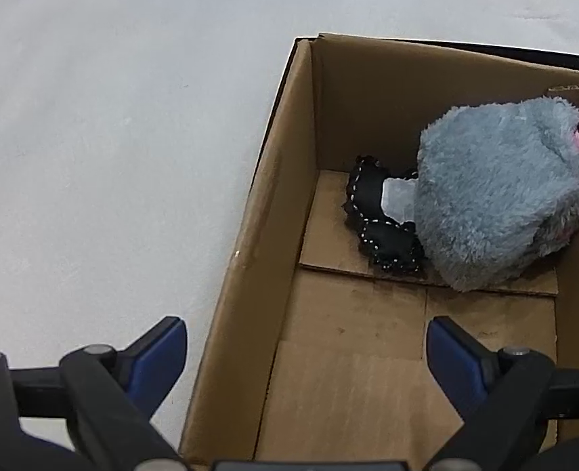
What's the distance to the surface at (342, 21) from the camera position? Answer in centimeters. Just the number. 38.5
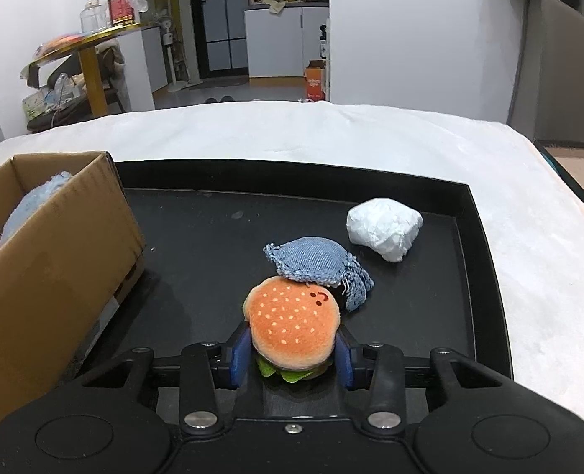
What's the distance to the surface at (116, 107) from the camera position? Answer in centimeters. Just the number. 130.7
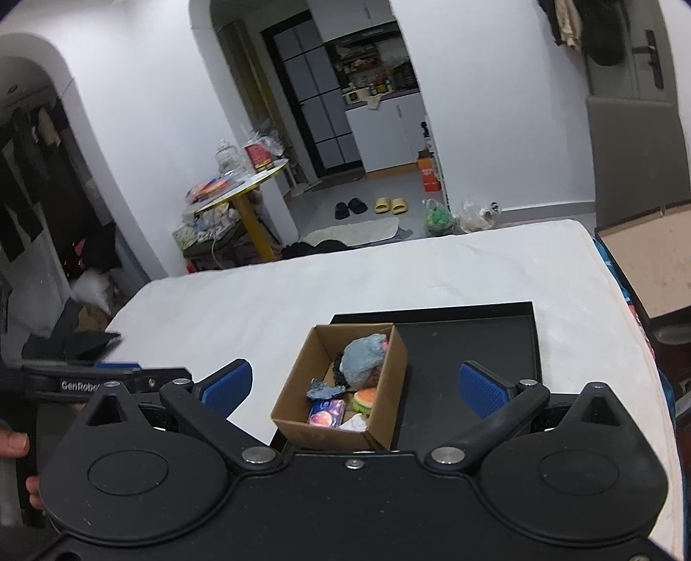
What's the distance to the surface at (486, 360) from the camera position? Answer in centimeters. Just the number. 45.0
